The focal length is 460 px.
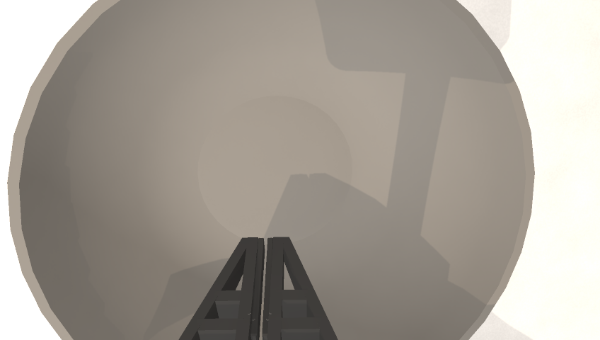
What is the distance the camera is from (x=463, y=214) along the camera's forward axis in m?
0.171

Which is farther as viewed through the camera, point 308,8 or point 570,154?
point 570,154

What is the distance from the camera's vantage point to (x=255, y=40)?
0.163m

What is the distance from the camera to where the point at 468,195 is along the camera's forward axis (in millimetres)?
169

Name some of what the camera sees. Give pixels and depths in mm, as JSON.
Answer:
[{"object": "bowl", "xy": [269, 152], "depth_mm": 184}]

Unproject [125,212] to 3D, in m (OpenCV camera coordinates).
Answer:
(-0.064, 0.016, 0.169)

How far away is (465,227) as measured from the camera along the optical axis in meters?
0.171

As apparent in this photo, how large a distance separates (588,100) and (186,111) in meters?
0.171

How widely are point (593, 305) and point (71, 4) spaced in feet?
0.890

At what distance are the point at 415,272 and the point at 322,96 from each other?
0.079 metres

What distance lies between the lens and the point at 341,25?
157 mm

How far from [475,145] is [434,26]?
46mm

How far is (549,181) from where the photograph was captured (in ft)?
0.685

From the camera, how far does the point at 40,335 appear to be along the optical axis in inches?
7.79

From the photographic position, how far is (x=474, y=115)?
15.6 cm

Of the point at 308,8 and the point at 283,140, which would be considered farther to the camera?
the point at 283,140

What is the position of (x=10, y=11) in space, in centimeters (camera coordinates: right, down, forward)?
(-10.2, -5.6, 16.2)

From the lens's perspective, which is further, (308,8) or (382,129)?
(382,129)
